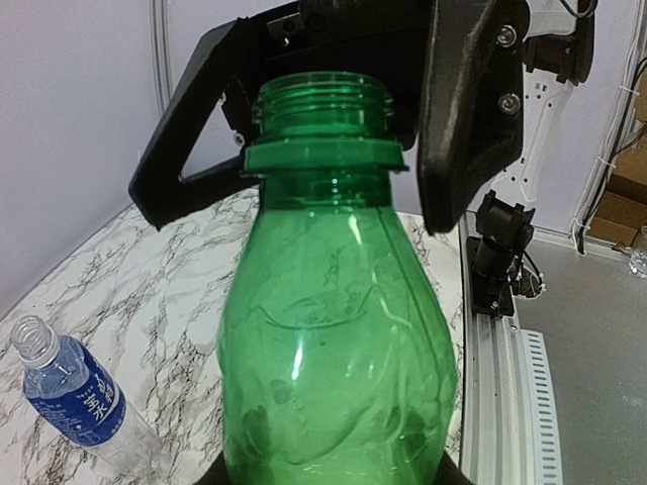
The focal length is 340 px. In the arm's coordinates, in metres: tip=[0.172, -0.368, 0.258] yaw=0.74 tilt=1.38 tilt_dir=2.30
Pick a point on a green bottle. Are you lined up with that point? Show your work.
Green bottle: at (336, 354)
Spot straight below the gripper: (333, 426)
Gap right in the picture ≈ -0.002 m
Gap up in the picture ≈ -0.014 m (as if seen from straight overhead; perspective puts the point's pixel above the landing spot)
Picture right, in the arm's axes = (cos(yaw), sin(yaw)) = (cos(0.74), sin(0.74)) = (0.738, 0.674)
Picture up, in the arm's axes = (-sin(yaw), cos(yaw)) = (-0.674, 0.738)
Move = gap right × picture right + gap up × picture up = -0.002 × (0.738, 0.674) + (-0.014) × (-0.674, 0.738) = (0.008, -0.012) m
Goal = tip + move = (0.172, -0.368) + (0.008, -0.012) = (0.180, -0.380) m
Distance to move = √(0.008² + (-0.012)²) = 0.014 m
Lined up (within 0.02 m)? 0.014 < 0.02, so yes
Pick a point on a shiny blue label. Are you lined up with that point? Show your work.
Shiny blue label: at (88, 414)
Spot straight below the gripper: (333, 426)
Gap right in the picture ≈ -0.167 m
Gap up in the picture ≈ 0.033 m
Picture right, in the arm's axes = (cos(yaw), sin(yaw)) = (cos(0.74), sin(0.74)) = (0.738, 0.674)
Picture up, in the arm's axes = (-sin(yaw), cos(yaw)) = (-0.674, 0.738)
Move = gap right × picture right + gap up × picture up = -0.167 × (0.738, 0.674) + 0.033 × (-0.674, 0.738) = (-0.145, -0.088) m
Goal = tip + move = (0.172, -0.368) + (-0.145, -0.088) = (0.027, -0.456) m
Distance to move = √((-0.145)² + (-0.088)²) = 0.170 m
Lined up (within 0.02 m)? 0.170 ≥ 0.02, so no
